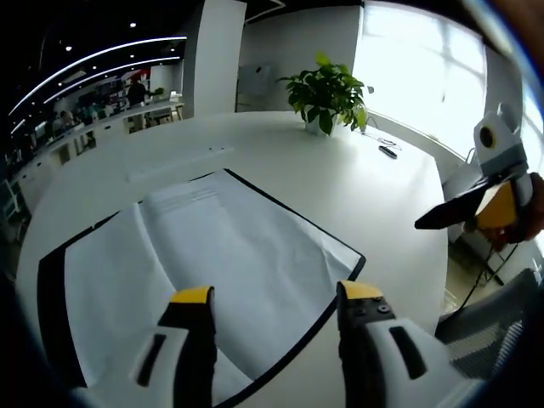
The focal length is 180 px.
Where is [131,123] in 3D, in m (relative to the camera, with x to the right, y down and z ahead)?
(-3.311, -1.864, 2.836)

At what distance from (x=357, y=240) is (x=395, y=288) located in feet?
0.31

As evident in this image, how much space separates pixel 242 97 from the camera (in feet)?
10.12

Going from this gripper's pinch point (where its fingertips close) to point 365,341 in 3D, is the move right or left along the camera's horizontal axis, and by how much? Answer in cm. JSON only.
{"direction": "right", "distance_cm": 3.2}

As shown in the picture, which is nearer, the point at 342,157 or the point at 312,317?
the point at 312,317

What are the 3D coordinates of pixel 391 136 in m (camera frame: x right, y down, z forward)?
(1.011, -0.588, 1.235)

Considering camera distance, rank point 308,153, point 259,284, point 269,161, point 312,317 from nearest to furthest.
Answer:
point 312,317, point 259,284, point 269,161, point 308,153

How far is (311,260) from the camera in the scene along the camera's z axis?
0.634ft

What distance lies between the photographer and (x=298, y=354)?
4.63 inches

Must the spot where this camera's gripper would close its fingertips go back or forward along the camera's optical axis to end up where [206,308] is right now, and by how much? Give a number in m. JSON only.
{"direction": "back", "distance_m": 0.041}

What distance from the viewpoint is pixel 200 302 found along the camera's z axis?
7.9 cm

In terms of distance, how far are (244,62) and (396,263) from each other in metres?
3.89

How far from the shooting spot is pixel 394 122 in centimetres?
159.3

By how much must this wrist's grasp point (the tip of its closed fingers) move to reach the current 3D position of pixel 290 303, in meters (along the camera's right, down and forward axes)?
(0.011, 0.035, 0.036)

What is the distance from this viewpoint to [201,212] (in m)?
0.24

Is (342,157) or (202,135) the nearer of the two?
(342,157)

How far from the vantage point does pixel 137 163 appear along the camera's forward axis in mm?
377

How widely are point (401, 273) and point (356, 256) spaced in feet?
0.27

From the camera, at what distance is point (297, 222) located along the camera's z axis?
0.24 metres

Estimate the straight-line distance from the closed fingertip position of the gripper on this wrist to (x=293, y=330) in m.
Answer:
0.06

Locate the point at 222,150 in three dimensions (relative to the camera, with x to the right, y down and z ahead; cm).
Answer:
(-14.4, -15.0, 46.5)

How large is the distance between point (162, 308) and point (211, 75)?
9.601 feet

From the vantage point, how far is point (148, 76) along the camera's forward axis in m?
3.88

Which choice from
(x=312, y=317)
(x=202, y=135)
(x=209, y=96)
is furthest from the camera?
(x=209, y=96)

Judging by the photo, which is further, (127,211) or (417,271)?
(127,211)

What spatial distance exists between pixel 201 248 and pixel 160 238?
0.194ft

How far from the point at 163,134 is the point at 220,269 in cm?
67.0
